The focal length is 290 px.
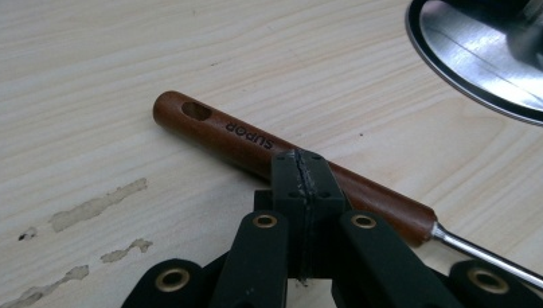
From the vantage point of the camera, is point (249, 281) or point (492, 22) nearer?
point (249, 281)

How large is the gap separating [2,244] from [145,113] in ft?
0.253

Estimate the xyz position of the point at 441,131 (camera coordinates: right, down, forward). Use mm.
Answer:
(91, -12, 155)

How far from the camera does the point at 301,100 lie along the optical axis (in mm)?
159

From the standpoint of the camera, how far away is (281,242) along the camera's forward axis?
6.3 cm

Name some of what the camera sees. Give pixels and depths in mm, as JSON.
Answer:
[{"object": "brown wooden handle", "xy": [221, 133], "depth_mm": 126}]

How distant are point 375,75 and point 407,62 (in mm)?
27

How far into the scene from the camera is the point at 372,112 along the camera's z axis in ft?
0.520

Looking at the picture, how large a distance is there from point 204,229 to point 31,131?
9.8 cm

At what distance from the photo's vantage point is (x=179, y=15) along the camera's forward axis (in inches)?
7.48

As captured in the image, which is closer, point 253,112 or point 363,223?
point 363,223

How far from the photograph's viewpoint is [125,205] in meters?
0.122

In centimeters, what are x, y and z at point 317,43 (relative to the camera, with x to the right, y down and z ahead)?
(2.9, -7.0, 18.4)

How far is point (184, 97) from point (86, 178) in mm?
56

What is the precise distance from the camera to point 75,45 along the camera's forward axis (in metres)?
0.170

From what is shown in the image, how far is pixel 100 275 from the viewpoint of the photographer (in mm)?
108

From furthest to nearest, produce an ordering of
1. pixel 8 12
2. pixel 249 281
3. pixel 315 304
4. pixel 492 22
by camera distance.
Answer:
1. pixel 492 22
2. pixel 8 12
3. pixel 315 304
4. pixel 249 281

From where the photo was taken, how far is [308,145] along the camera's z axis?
0.144 m
